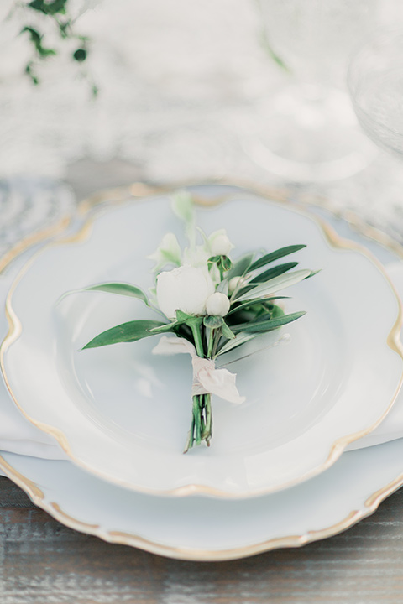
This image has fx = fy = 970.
Question: Can I get the width of the small white bouquet located at (x=206, y=308), in millimetres? Leave out the unit.
Answer: 113

Question: What gripper opening do I need for the white flower bud located at (x=184, y=290), in millimetres? Leave out the unit.
Answer: 28

Question: Set the gripper width for the flower stem located at (x=197, y=336): how wide is it, in millimetres? Leave out the unit.
Answer: 4

Question: Looking at this photo, what's the depth of the white flower bud located at (x=184, y=290), in millimetres? Leave out the unit.
Answer: 475

